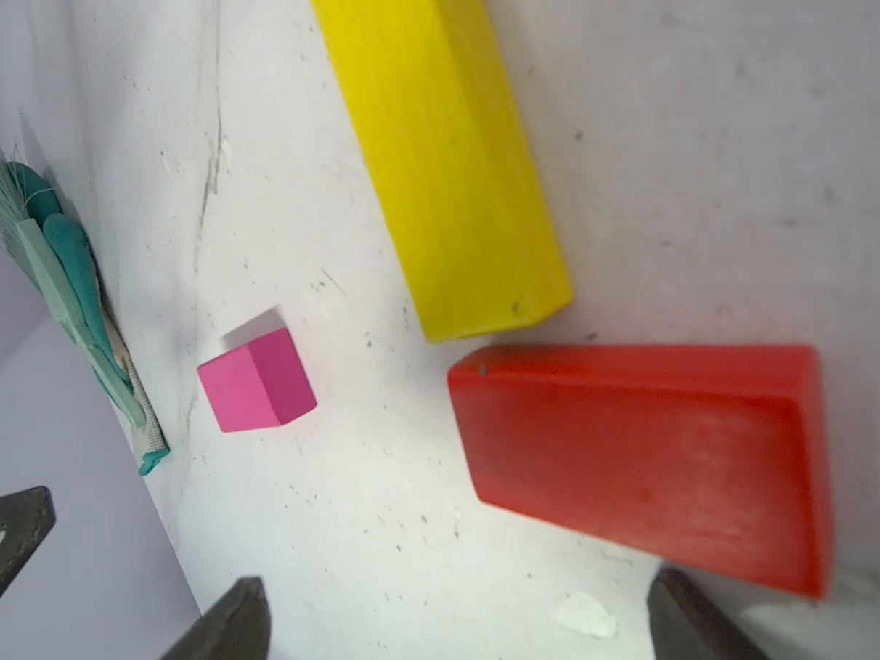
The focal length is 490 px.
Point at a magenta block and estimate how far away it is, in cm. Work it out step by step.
Location: (255, 380)
Edges: (240, 347), (273, 426)
Span in pixels = √((273 - 240)² + (426 - 347)²) = 86 px
True span ≈ 2.7 cm
Distance = focal length · true span / span in pixels = 490 · 2.7 / 86 = 15.4 cm
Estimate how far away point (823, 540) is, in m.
0.065
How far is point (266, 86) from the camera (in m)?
0.135
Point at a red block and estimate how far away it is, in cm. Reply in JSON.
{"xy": [656, 447], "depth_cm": 7.2}
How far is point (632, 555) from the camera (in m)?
0.100
